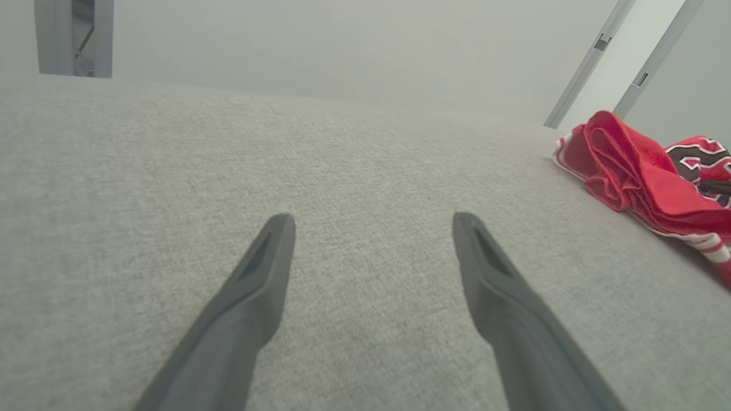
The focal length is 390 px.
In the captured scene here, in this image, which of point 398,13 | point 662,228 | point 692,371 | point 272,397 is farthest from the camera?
point 398,13

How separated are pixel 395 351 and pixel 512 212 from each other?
0.517 ft

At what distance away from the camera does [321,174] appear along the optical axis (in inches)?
8.18

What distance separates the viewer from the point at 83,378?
0.306 feet

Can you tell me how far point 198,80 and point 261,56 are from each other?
0.09 meters

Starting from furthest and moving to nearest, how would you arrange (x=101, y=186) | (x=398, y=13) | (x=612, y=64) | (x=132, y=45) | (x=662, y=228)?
1. (x=612, y=64)
2. (x=398, y=13)
3. (x=132, y=45)
4. (x=662, y=228)
5. (x=101, y=186)

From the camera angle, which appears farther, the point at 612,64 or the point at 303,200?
the point at 612,64

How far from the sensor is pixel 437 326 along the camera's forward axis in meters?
0.14

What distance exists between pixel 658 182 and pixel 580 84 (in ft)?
2.74

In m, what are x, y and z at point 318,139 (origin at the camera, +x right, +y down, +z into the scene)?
(-0.029, -0.040, 0.239)

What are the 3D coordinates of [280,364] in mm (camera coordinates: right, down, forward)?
(-24, 45, 112)

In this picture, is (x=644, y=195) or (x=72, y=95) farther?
(x=644, y=195)

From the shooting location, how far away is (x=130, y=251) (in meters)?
0.13

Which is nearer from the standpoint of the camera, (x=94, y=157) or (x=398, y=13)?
(x=94, y=157)

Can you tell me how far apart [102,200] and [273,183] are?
0.224 ft

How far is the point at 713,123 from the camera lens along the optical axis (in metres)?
0.78

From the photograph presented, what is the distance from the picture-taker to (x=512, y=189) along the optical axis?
0.28 metres

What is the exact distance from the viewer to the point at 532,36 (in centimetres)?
79.6

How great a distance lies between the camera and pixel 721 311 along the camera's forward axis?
23.7cm

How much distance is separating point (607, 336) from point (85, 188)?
227mm

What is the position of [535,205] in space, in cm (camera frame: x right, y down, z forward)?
(12.1, 0.0, 27.5)

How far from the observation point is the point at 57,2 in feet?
1.30
